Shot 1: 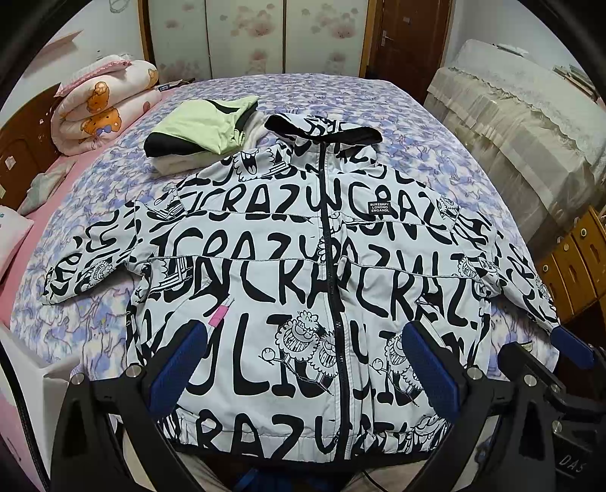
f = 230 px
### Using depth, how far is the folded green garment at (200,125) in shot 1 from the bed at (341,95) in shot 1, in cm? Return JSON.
{"answer_cm": 73.7}

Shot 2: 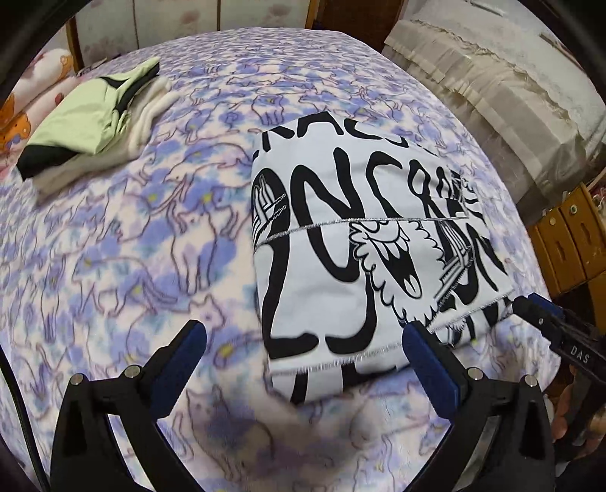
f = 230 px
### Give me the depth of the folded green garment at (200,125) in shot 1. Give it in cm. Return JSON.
{"answer_cm": 49.1}

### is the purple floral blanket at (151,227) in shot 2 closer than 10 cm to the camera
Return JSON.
{"answer": false}

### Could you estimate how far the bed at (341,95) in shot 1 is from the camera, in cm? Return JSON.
{"answer_cm": 89.8}

